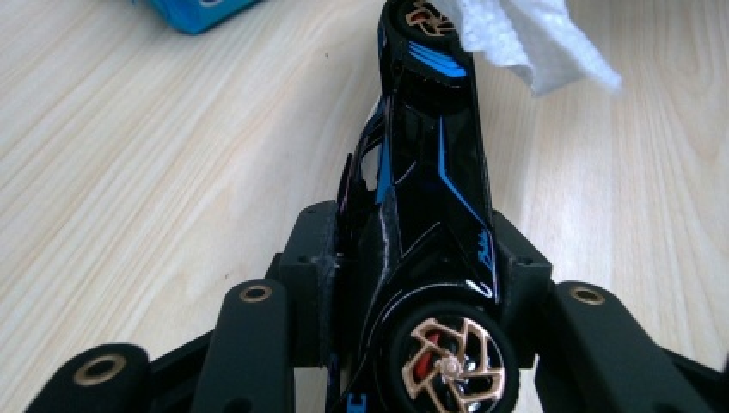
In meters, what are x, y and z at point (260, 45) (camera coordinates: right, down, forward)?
(-0.057, -0.088, 0.203)

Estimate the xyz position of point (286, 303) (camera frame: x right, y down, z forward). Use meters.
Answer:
(-0.014, 0.018, 0.068)

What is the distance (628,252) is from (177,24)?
0.240 meters

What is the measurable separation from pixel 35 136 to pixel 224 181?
103 mm

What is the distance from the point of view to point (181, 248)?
5.74 inches

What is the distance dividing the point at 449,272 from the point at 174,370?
5.3 cm

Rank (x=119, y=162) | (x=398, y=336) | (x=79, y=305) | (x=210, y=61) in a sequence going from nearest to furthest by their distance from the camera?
(x=398, y=336) < (x=79, y=305) < (x=119, y=162) < (x=210, y=61)

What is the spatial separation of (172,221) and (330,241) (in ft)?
0.316

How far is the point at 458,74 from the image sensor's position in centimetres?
10.5

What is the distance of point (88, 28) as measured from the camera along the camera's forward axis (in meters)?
0.220

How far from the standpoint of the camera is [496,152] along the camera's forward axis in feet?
0.526

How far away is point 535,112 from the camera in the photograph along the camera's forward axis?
0.558 feet

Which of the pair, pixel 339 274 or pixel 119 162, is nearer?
pixel 339 274

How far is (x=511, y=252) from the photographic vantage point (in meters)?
0.076

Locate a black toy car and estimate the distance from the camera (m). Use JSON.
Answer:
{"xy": [434, 172], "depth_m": 0.087}

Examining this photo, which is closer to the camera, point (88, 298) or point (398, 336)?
point (398, 336)

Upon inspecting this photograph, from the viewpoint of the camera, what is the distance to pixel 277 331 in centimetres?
6.0

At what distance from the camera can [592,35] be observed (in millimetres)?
194
